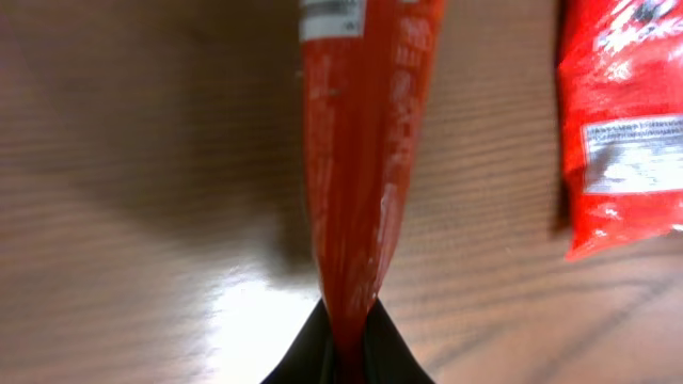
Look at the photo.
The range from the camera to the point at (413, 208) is 5.9 inches.
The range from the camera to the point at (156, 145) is 4.9 inches.
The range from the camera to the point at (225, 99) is 5.0 inches.
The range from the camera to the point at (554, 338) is 7.1 inches.
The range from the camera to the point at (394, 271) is 6.0 inches.
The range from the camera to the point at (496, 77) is 5.9 inches.
